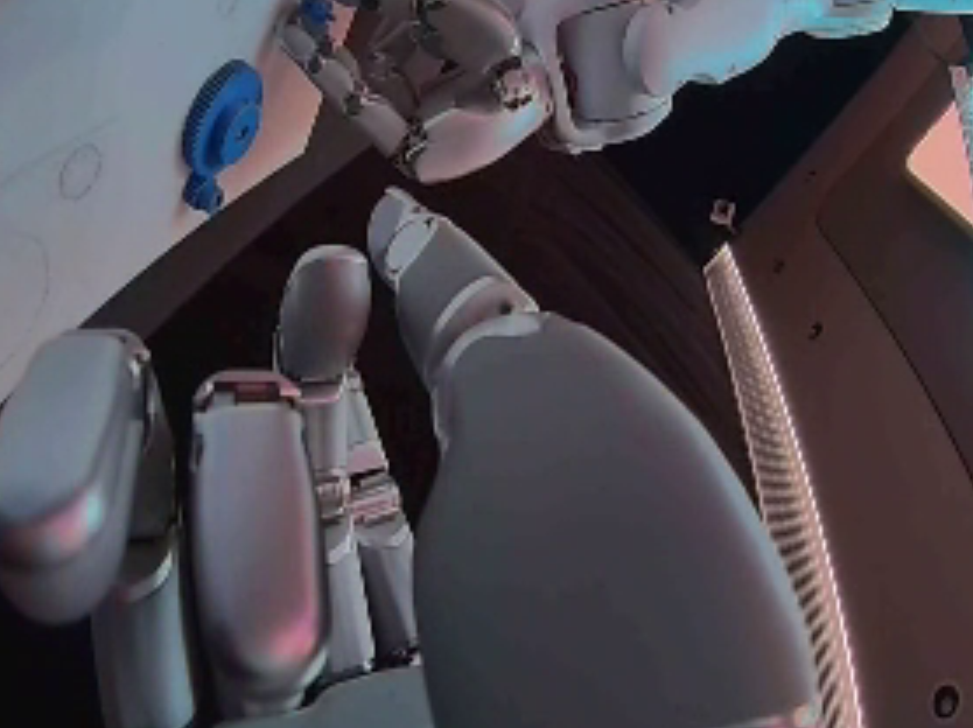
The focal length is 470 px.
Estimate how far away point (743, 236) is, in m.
2.663
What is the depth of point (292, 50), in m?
0.254
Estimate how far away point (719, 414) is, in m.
1.880
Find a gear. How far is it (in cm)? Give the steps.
Pixel: (222, 120)
Edges: (186, 196), (250, 68)
Size in the image = √((250 − 186)² + (196 − 68)²) = 143 px
Physical size ≈ 7.5 cm
Depth = focal length × physical size ÷ size in the image = 470 × 7.5 ÷ 143 = 24.7 cm
